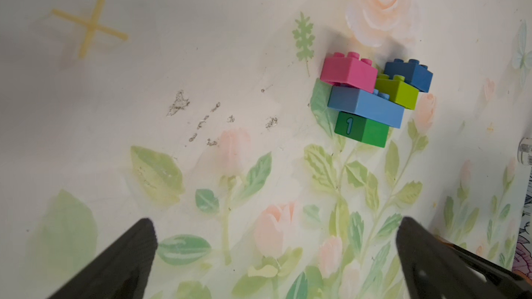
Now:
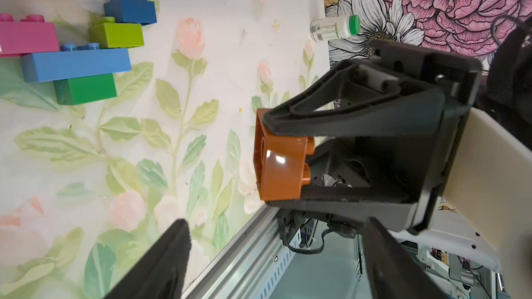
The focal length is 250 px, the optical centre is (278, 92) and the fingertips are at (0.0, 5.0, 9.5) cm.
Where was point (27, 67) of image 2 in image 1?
[336, 95]
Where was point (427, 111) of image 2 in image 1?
out of view
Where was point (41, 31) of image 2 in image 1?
[370, 74]
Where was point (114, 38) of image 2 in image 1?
[401, 96]
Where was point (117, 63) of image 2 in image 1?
[394, 118]
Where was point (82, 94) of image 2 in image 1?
[367, 135]
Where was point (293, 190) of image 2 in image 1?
out of view
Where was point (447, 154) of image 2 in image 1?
out of view
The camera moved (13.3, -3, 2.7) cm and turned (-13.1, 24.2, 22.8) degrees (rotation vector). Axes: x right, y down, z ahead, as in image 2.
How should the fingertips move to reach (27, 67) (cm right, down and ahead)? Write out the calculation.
Match in image 1: (336, 95)
Lens distortion: small
Corrected for the turn = (336, 95) rotated by (13.1, -24.2, -22.8) degrees = (216, 36)
Disparity in x = 216 - 27 = 189 px
Pixels from centre = 216 - 278 = -62 px
Depth = (focal length * move right - pixels from centre * move ahead) / disparity = (250 * 13.3 - (-62) * 2.7) / 189 = (3325 - (-167.4)) / 189 = 3492.4 / 189 = 18.5 cm
Right of the camera ≈ -18.6 cm
Down from the camera ≈ -1.7 cm
From the fingertips = (right, down, depth) - fingertips = (-18.6, -1.7, 18.5) - (0.0, 5.0, 9.5) = (-18.6, -6.7, 9.0) cm
Between the fingers? no
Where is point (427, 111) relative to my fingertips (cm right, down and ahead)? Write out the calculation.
Match in image 1: out of view, so can't triangulate
Depth by eye ≈ 11.7 cm
Right of the camera = (x - centre x) * depth / focal length = (427 - 278) * 11.7 / 250 = 7.0 cm
Down from the camera = (y - centre y) * depth / focal length = (111 - 92) * 11.7 / 250 = 0.9 cm
From the fingertips = (right, down, depth) - fingertips = (7.0, 0.9, 11.7) - (0.0, 5.0, 9.5) = (7.0, -4.1, 2.2) cm
Between the fingers? no
